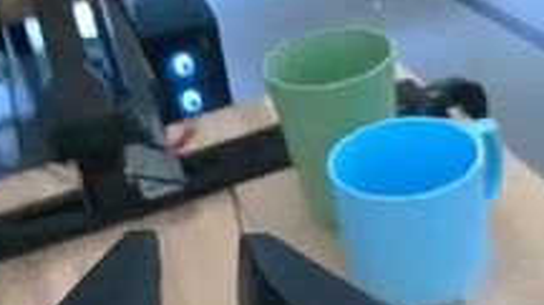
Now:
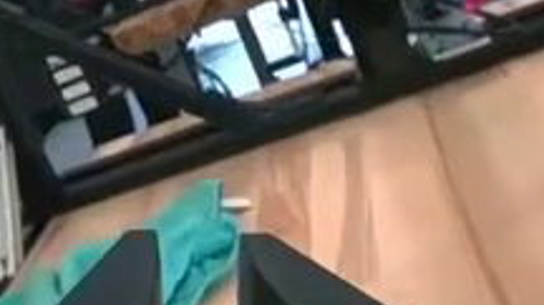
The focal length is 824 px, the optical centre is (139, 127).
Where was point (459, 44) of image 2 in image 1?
[164, 186]
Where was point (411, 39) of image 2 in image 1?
[130, 178]
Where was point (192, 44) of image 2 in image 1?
out of view
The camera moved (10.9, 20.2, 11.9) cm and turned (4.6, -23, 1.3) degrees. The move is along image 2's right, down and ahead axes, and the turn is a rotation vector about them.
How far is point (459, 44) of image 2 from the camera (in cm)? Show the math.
Same point in image 1: (164, 186)
Lens distortion: small
Corrected for the turn = (164, 186) rotated by (-4.6, 23, -1.3) degrees = (523, 259)
Disparity in y = 259 − 44 = 215 px
Pixels from centre = 259 − 127 = 132 px
Depth = (focal length × move down − pixels from centre × move ahead) / disparity = (824 × 20.2 − 132 × 11.9) / 215 = (16644.8 − 1570.8) / 215 = 15074 / 215 = 70.1 cm
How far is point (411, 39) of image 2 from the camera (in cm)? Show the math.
Same point in image 1: (130, 178)
Lens distortion: small
Corrected for the turn = (130, 178) rotated by (-4.6, 23, -1.3) degrees = (482, 249)
Disparity in y = 249 − 39 = 210 px
Pixels from centre = 249 − 127 = 122 px
Depth = (focal length × move down − pixels from centre × move ahead) / disparity = (824 × 20.2 − 122 × 11.9) / 210 = (16644.8 − 1451.8) / 210 = 15193 / 210 = 72.3 cm
